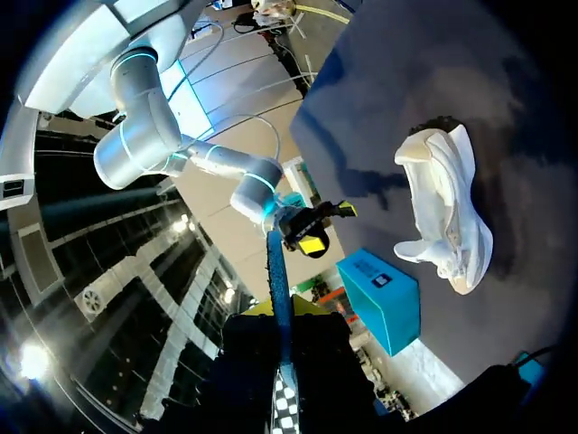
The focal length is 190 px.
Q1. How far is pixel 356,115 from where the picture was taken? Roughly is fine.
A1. 38cm

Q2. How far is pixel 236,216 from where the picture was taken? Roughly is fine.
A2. 226cm

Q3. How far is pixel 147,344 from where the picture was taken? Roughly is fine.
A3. 302cm

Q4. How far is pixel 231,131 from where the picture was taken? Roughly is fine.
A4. 187cm

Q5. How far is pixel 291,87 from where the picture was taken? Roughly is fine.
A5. 185cm

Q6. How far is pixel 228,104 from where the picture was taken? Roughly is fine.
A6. 177cm

